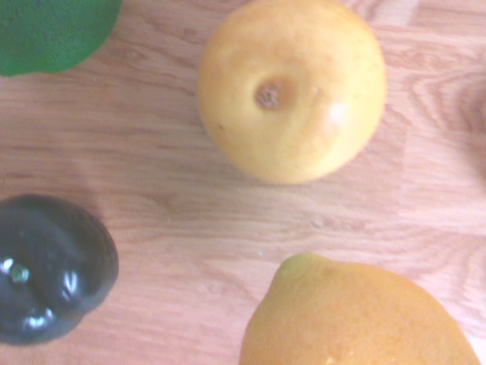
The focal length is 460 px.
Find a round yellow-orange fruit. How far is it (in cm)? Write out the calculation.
Position in the image: (292, 76)
Opposite edges: (197, 92), (385, 92)
Size in pixels = 385 - 197 = 188 px
Physical size ≈ 7.0 cm
Depth = focal length × physical size / size in pixels = 460 × 7.0 / 188 = 17.1 cm
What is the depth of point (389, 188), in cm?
22.6
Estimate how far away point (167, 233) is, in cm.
22.4
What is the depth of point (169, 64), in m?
0.229
